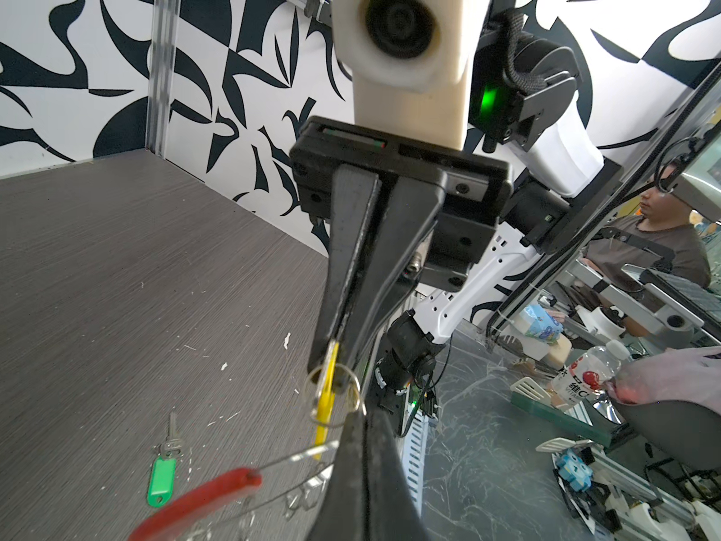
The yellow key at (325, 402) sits 0.103 m from the camera.
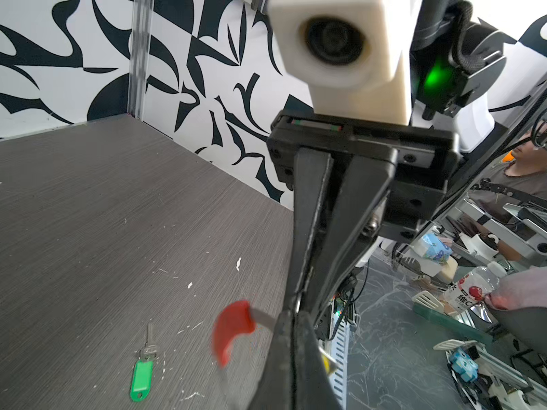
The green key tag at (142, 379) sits 0.336 m from the camera.
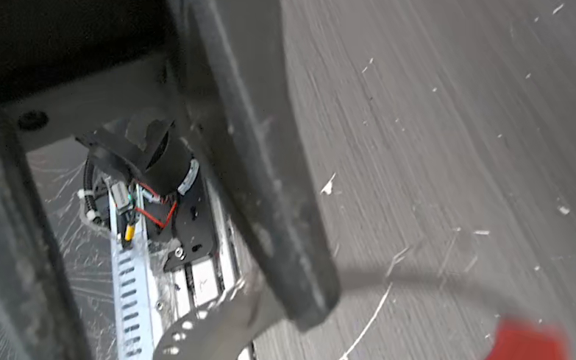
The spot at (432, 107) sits 0.470 m from the camera.
